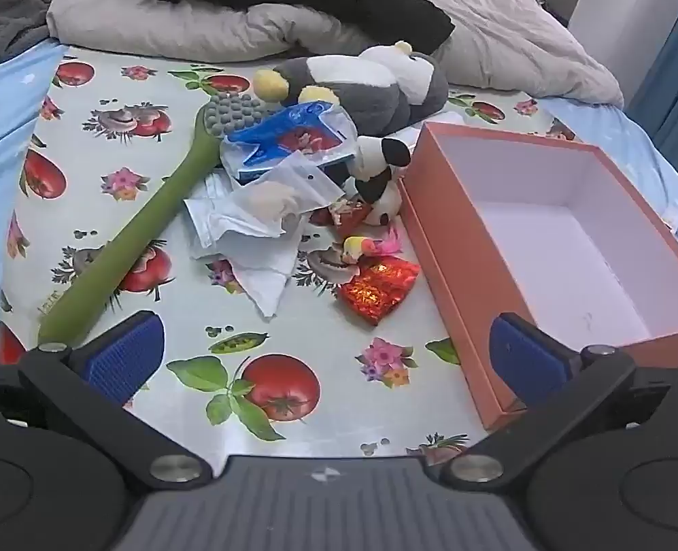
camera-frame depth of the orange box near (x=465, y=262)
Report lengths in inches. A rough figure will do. 20
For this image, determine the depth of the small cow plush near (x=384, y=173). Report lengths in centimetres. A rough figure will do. 60
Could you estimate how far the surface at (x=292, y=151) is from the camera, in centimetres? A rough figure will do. 59
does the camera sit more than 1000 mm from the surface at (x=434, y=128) nope
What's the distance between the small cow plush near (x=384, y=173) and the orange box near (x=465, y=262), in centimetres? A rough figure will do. 16
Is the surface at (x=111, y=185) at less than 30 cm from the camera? nope
